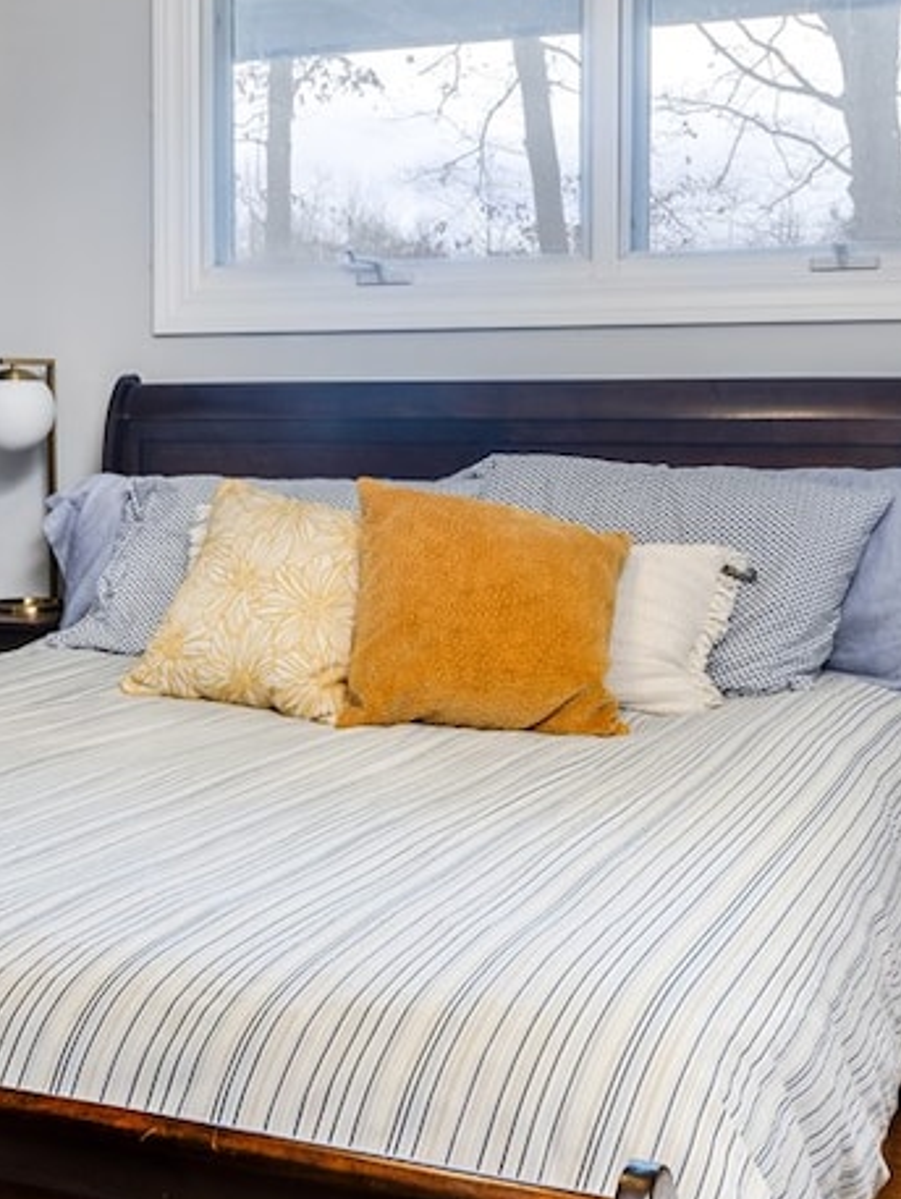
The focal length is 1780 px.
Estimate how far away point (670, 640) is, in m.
2.836
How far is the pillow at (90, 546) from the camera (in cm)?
355.3
